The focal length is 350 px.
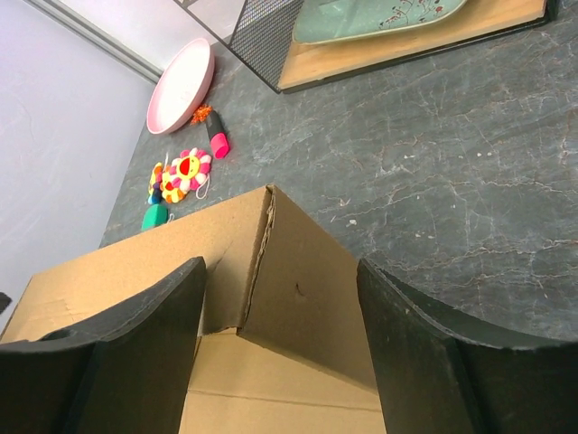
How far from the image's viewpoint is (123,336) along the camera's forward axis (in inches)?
2.89

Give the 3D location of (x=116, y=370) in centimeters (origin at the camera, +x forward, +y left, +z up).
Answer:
(6.9, 3.4, -3.0)

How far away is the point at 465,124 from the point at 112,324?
0.294m

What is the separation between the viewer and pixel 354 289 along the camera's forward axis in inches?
7.26

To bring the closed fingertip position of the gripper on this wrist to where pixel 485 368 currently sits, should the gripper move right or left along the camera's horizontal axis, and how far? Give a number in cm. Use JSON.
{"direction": "right", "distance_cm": 3.3}

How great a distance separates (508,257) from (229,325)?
0.203 metres

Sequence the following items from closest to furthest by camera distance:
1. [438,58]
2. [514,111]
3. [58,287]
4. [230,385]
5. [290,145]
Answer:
[58,287]
[514,111]
[438,58]
[230,385]
[290,145]

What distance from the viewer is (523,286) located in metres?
0.224

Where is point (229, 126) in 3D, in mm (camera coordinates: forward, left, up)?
(533, 87, 139)

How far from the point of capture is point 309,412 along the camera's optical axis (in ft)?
0.941

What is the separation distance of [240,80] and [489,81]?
377 millimetres

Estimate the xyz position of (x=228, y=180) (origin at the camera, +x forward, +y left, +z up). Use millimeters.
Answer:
(485, 80, 51)

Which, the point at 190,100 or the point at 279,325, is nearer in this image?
the point at 279,325

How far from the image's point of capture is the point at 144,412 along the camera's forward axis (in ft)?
0.272

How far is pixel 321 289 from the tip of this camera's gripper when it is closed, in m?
0.022

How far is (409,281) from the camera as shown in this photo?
274mm

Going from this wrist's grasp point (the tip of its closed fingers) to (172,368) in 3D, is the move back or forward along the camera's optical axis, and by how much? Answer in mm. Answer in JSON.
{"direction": "back", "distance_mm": 47}

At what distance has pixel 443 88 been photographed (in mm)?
310

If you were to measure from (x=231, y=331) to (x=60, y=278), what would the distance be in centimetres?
19.1

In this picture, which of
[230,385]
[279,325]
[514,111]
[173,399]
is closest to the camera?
[173,399]

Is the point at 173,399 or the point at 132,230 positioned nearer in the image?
the point at 173,399

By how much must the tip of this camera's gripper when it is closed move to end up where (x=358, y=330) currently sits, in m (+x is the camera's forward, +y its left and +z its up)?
(0.032, -0.039, -0.037)

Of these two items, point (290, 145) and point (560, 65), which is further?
point (290, 145)

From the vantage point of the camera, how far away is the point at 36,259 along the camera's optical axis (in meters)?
0.705

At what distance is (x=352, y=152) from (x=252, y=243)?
0.810ft

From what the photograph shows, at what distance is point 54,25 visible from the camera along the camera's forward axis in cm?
71.8

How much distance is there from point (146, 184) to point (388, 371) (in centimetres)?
64.1
